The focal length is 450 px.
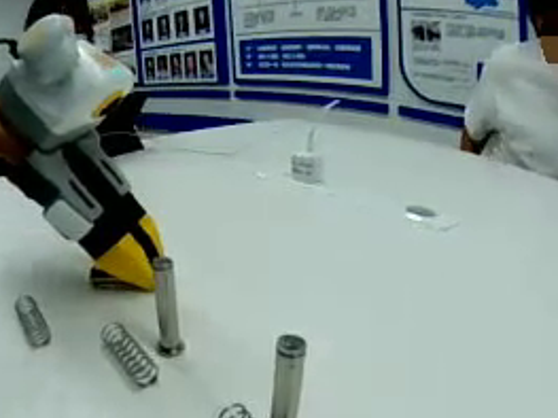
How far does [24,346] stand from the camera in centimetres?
23.7

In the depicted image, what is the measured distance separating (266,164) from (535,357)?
53.9cm

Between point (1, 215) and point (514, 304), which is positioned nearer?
point (514, 304)

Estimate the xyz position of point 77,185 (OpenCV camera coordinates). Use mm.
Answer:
(-130, -19, 275)

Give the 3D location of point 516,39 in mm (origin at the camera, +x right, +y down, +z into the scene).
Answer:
(1125, -830, 1769)

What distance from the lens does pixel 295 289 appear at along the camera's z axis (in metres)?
0.33

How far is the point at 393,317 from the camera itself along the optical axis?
11.61 inches

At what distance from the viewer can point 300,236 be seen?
16.79 inches

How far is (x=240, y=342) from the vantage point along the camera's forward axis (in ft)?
0.84

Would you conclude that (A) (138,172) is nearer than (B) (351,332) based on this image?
No

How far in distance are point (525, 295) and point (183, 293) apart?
0.934ft

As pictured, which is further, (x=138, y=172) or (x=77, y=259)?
(x=138, y=172)

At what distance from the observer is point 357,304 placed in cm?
31.0

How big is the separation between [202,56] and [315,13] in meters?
1.06

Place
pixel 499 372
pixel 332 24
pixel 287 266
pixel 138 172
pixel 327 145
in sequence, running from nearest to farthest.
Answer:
pixel 499 372 → pixel 287 266 → pixel 138 172 → pixel 327 145 → pixel 332 24

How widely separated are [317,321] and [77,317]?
0.533ft

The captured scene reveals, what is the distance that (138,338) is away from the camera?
25.7 centimetres

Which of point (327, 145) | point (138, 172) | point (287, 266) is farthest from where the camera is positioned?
point (327, 145)

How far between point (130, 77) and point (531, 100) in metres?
1.05

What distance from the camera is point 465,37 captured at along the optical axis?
1.94 m

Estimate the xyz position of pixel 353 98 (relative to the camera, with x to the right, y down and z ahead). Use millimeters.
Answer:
(437, -635, 2495)

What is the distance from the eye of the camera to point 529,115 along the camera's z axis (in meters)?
1.01

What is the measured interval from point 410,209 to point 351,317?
0.28 meters
